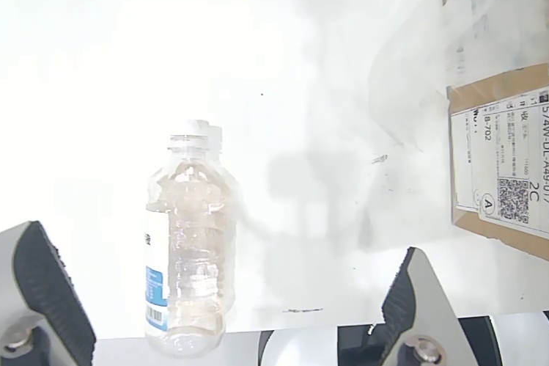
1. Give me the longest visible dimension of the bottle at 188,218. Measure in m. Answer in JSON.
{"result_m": 0.190}
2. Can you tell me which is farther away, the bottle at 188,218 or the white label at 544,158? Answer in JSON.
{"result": "bottle"}
